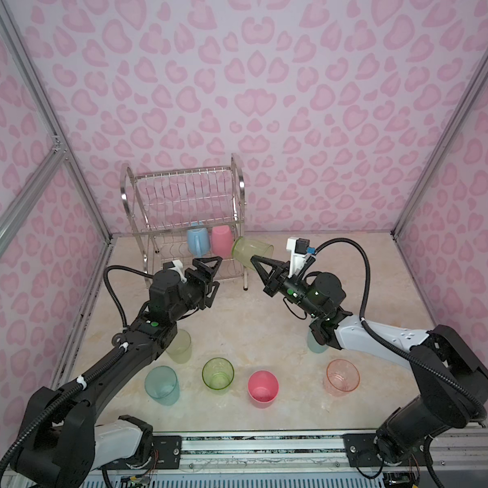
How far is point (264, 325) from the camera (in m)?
0.970
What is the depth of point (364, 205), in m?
1.174
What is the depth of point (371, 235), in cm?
122.8
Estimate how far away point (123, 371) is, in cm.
62.5
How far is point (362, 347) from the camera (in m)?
0.599
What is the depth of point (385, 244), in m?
1.210
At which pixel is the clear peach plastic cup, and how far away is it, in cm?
(341, 377), 85.8 cm
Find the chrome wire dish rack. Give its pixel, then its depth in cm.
(201, 201), 117.3 cm
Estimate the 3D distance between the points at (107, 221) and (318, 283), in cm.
91.7
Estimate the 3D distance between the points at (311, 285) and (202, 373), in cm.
37.2
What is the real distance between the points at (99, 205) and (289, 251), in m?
0.811
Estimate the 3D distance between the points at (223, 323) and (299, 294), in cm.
35.2
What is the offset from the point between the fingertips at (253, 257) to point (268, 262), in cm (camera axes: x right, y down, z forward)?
3.5, 1.3, -2.9
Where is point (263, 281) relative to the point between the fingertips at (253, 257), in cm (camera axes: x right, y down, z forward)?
2.5, 5.9, -1.9
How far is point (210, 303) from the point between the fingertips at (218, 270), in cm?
9.1
